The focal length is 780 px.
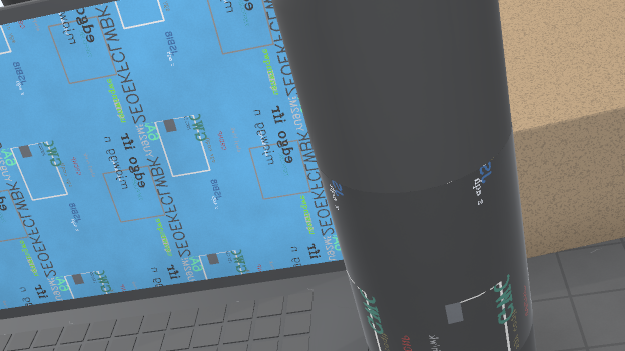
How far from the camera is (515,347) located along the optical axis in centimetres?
37.6

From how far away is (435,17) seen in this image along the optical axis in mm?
273

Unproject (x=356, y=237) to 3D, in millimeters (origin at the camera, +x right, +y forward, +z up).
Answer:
(19, 342, -27)

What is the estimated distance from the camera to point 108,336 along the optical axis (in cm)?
50.2

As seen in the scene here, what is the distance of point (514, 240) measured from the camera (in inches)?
13.74

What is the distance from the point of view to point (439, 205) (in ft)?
1.034

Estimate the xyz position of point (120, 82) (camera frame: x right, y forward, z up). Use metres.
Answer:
(-0.113, 0.459, 0.055)

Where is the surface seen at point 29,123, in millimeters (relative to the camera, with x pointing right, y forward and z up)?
(-172, 477, 32)

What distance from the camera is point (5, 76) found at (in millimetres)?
464

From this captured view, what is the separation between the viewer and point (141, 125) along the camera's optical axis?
470 mm

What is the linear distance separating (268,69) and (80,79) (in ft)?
0.369

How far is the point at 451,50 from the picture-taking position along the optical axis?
282 millimetres

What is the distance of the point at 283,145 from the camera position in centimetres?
46.7
